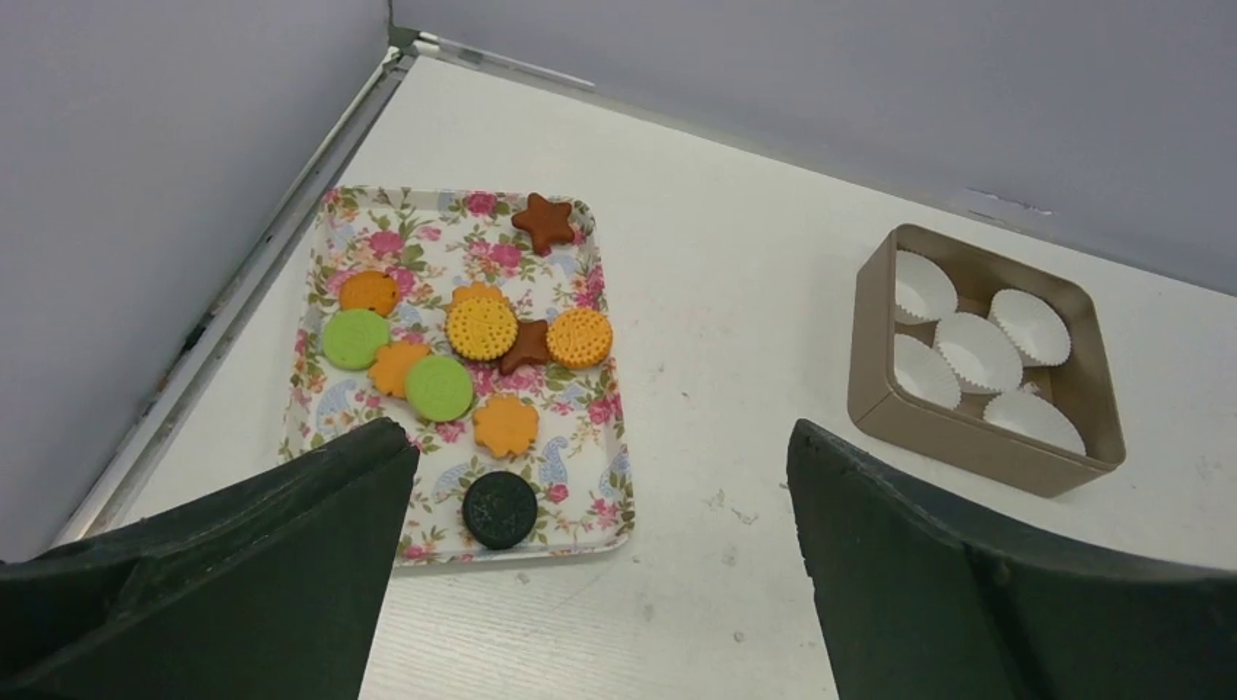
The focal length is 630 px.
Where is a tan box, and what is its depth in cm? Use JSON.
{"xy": [947, 433], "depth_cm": 45.1}
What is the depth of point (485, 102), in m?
0.599
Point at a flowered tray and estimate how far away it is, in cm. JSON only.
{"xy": [439, 239], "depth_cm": 49.8}
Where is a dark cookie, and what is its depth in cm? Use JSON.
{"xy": [501, 499], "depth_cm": 38.6}
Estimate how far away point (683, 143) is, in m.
0.626
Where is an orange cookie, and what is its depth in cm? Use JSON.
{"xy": [503, 419], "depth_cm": 41.2}
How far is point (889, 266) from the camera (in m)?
0.511
